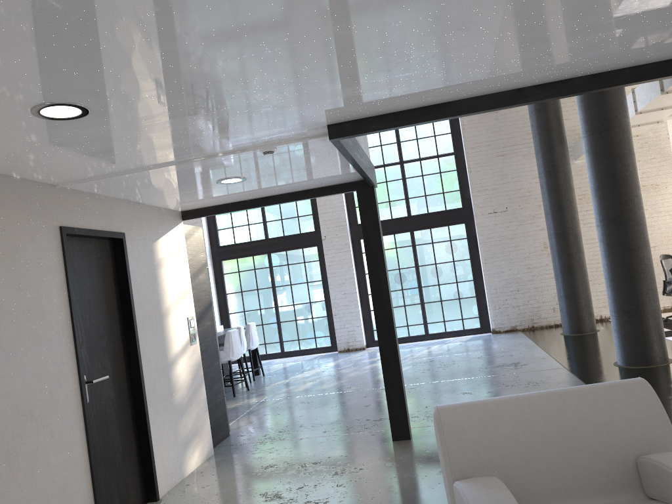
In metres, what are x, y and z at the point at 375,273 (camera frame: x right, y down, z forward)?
(0.34, 0.11, 5.02)

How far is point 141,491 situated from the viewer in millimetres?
4249

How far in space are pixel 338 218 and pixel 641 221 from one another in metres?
6.16

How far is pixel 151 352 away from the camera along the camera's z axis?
4571 mm

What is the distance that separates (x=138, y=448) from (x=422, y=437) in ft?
7.56

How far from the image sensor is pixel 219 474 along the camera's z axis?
4.76m

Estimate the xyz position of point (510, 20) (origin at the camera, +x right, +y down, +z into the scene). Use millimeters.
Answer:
(640, -882, 2136)

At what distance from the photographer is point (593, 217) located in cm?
1081

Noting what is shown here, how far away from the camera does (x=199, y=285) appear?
19.1 feet

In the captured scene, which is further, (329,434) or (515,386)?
(515,386)

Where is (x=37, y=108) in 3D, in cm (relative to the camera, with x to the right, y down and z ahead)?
(-119, -61, 232)

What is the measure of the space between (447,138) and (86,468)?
31.5 feet

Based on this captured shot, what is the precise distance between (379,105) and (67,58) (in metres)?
1.54

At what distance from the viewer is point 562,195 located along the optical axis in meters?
9.55

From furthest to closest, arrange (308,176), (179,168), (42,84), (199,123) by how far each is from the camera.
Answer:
(308,176) → (179,168) → (199,123) → (42,84)

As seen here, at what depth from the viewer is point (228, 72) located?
2.25 m

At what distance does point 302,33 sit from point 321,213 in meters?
9.73

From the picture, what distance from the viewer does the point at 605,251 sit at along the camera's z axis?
6.67m

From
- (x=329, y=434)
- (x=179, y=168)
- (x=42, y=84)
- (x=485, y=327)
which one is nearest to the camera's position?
(x=42, y=84)

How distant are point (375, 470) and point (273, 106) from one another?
283 centimetres

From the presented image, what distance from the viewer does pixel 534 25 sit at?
2.21 meters

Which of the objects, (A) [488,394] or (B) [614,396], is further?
(A) [488,394]

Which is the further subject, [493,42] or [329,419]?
[329,419]
